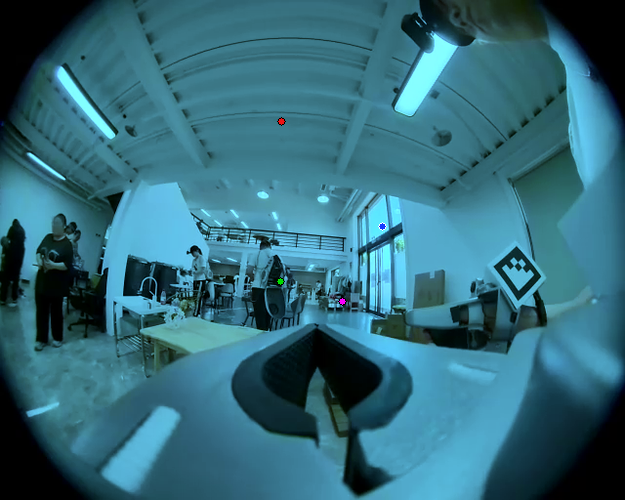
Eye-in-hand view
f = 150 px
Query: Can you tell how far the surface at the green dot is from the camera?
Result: ~203 cm
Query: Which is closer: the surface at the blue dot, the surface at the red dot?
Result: the surface at the red dot
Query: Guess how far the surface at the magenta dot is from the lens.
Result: ~563 cm
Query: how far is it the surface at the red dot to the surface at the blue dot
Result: ~446 cm
